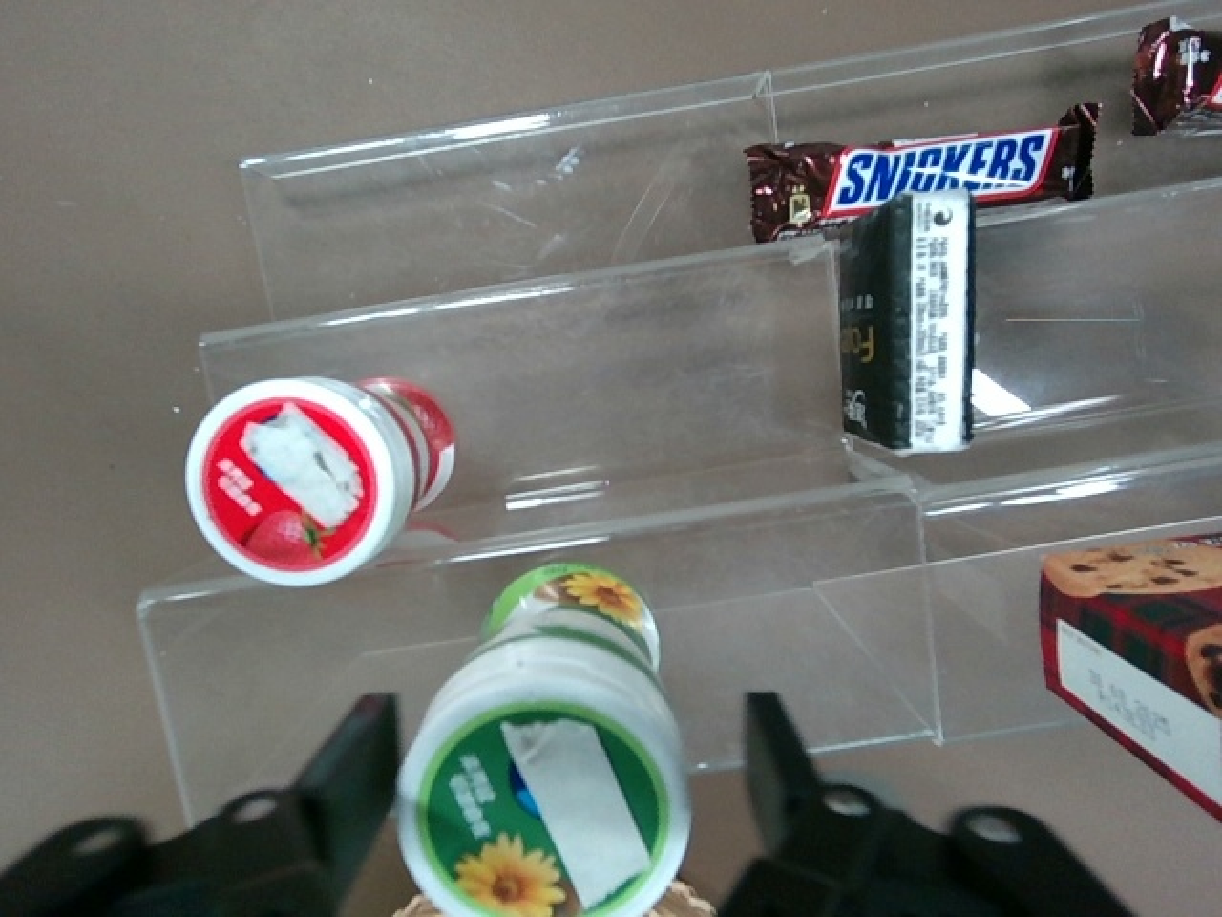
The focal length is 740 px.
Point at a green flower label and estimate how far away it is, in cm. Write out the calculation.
Position in the image: (541, 816)
Edge pixels: (419, 810), (667, 810)
Apparent size = 667 - 419 = 248 px
Real size ≈ 4.5 cm
Depth = focal length · real size / apparent size = 740 · 4.5 / 248 = 13.4 cm
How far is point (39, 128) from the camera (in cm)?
34.1
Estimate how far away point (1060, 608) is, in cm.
19.7
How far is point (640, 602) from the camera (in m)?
0.205
